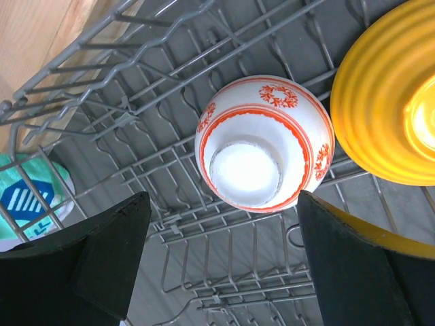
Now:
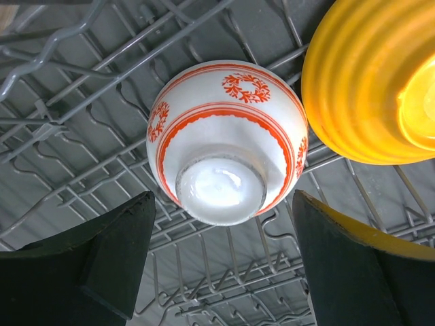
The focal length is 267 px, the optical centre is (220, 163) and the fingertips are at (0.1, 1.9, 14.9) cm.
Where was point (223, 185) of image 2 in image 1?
[246, 168]
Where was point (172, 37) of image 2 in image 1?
[227, 54]
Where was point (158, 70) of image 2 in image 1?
[213, 80]
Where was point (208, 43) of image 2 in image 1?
[256, 62]
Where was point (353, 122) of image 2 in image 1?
[371, 136]
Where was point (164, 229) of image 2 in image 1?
[199, 219]
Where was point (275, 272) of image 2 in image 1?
[295, 284]
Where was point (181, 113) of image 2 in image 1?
[223, 110]
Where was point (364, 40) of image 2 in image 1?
[381, 63]
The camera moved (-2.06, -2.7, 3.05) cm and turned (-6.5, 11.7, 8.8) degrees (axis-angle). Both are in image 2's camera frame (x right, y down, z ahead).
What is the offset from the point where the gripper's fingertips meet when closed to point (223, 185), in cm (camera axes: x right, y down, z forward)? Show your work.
Same point in image 1: (246, 168)
Lens distortion: small
Corrected for the turn = (246, 168) rotated by (6.5, -11.7, -8.8) degrees = (190, 138)
Shift in y = 138 - 185 = -47 px
Pixels from centre = 138 - 163 = -25 px
Depth = (focal length * move down - pixels from centre * move ahead) / shift = (267 * (-2.7) - (-25) * 3.05) / (-47) = (-720.9 - (-76.25)) / (-47) = -644.65 / (-47) = 13.7 cm
Right of the camera = (x - centre x) * depth / focal length = (223 - 220) * 13.7 / 267 = 0.2 cm
Down from the camera = (y - centre y) * depth / focal length = (185 - 163) * 13.7 / 267 = 1.1 cm
From the fingertips = (right, down, depth) - fingertips = (0.2, 1.1, 13.7) - (0.1, 1.9, 14.9) = (0.1, -0.8, -1.2) cm
Would the fingertips close on that exact spot? maybe
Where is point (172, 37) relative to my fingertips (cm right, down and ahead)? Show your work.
Same point in image 1: (227, 54)
Lens distortion: small
Corrected for the turn = (227, 54) rotated by (6.5, -11.7, -8.8) degrees = (150, 18)
Shift in x = 150 - 172 = -22 px
Pixels from centre = 150 - 220 = -70 px
Depth = (focal length * move right - pixels from centre * move ahead) / shift = (267 * (-2.06) - (-70) * 3.05) / (-22) = (-550.02 - (-213.5)) / (-22) = -336.52 / (-22) = 15.3 cm
Right of the camera = (x - centre x) * depth / focal length = (172 - 220) * 15.3 / 267 = -2.8 cm
Down from the camera = (y - centre y) * depth / focal length = (37 - 163) * 15.3 / 267 = -7.2 cm
From the fingertips = (right, down, depth) - fingertips = (-2.8, -7.2, 15.3) - (0.1, 1.9, 14.9) = (-2.9, -9.1, 0.4) cm
Would the fingertips close on that exact spot? no
